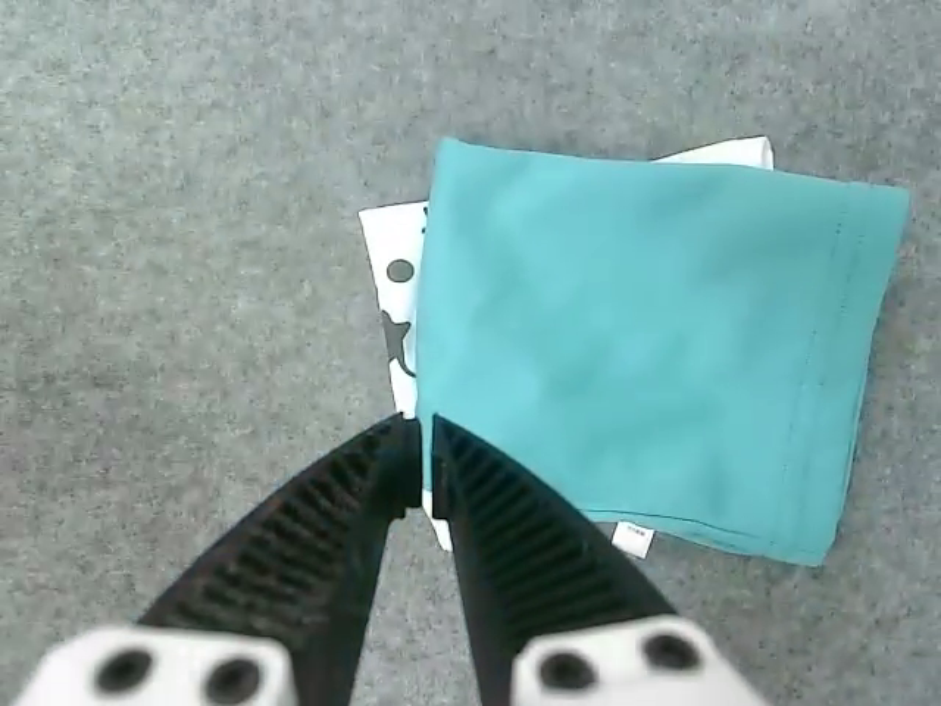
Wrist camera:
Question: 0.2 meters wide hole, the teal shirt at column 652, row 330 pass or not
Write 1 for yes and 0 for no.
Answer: 1

